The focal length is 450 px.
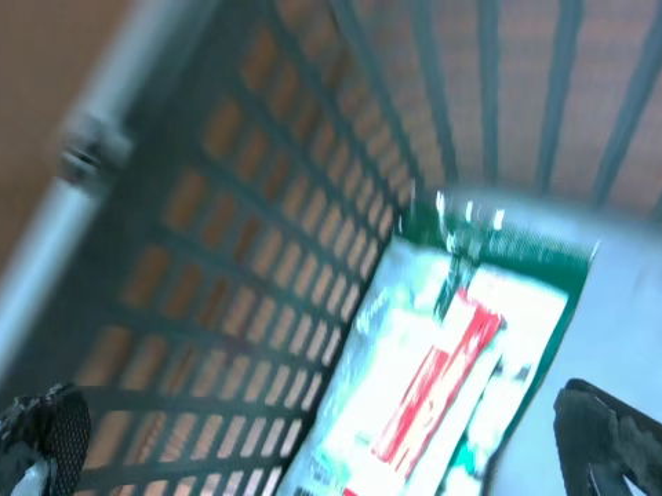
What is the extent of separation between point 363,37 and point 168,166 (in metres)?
0.138

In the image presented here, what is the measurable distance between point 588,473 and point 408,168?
298mm

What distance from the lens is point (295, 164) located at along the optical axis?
24.6cm

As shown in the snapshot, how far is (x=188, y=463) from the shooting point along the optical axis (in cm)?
24.1

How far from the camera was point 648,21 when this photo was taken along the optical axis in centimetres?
18.8

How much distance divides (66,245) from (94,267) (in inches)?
0.56

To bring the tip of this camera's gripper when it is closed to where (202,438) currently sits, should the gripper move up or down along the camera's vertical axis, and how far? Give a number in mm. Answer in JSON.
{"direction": "down", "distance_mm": 72}

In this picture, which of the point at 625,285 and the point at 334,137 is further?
the point at 625,285

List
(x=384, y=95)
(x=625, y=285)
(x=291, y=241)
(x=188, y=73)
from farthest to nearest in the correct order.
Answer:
1. (x=625, y=285)
2. (x=384, y=95)
3. (x=291, y=241)
4. (x=188, y=73)

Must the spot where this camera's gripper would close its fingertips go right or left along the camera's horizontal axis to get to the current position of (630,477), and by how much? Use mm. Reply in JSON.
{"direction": "right", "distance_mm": 49}

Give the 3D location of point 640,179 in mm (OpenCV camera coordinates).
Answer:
(191, -42, 278)

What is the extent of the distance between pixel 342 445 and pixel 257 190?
188 millimetres

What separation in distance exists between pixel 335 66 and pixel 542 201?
0.651ft

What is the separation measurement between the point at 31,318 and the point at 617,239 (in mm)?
352

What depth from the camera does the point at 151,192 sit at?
17.1cm

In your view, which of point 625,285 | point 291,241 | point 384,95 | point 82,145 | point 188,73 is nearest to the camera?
point 82,145

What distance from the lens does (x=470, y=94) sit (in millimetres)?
274

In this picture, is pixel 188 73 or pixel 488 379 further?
pixel 488 379

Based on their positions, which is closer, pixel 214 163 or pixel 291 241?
pixel 214 163

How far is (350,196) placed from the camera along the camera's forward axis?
30.6 centimetres

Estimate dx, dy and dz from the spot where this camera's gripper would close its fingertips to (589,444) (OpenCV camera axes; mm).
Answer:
(49, 1, -15)

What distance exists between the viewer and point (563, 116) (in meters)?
0.261

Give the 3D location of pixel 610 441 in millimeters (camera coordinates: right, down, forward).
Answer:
(47, 32, 75)

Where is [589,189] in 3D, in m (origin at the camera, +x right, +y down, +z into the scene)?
(0.178, -0.040, 0.309)

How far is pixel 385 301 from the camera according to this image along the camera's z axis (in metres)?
0.352

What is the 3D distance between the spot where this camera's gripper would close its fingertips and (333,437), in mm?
238

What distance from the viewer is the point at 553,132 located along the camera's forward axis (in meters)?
0.276
